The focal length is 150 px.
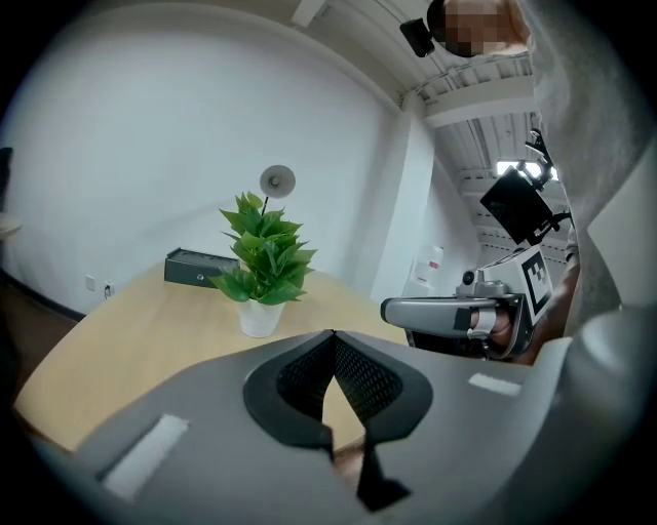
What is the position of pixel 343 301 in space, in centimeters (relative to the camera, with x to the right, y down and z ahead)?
(5.8, 18.6, 67.7)

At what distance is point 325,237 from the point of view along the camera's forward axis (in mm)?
1155

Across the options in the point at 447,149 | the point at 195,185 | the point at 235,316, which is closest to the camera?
the point at 235,316

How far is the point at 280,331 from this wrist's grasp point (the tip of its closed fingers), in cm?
27.6

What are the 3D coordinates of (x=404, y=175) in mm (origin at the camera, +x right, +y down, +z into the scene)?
(638, -726, 1157)

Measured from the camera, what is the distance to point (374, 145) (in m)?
1.189

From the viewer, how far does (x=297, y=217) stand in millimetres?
1003

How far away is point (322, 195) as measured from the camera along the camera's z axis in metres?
1.065

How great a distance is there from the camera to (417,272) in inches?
67.98

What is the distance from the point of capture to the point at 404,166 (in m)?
1.141

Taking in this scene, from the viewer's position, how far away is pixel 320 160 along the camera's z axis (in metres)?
0.986

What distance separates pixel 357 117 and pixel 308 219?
3.356ft

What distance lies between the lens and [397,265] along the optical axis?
4.347 ft

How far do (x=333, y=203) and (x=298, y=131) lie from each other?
564mm

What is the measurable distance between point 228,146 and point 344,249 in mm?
1077

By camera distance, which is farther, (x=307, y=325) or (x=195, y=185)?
(x=195, y=185)

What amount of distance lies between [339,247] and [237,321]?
1.005m

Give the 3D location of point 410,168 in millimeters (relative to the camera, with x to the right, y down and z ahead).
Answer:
(711, -822, 1178)

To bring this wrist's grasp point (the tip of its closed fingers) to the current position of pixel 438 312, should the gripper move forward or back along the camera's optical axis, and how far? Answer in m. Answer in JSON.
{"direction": "back", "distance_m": 0.026}

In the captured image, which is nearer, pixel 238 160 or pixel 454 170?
pixel 238 160

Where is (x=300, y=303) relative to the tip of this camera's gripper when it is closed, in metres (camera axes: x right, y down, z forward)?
(-0.114, 0.097, 0.419)

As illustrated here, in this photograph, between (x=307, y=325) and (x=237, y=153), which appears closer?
(x=307, y=325)

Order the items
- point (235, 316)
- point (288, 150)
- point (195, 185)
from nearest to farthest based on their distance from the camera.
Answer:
point (235, 316)
point (195, 185)
point (288, 150)

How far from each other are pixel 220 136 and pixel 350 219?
106.4 centimetres

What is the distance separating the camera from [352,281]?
53.78 inches

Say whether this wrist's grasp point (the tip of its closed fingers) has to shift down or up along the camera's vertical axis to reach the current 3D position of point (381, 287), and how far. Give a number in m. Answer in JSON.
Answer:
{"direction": "down", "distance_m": 0.178}

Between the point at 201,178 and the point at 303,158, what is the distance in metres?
0.634
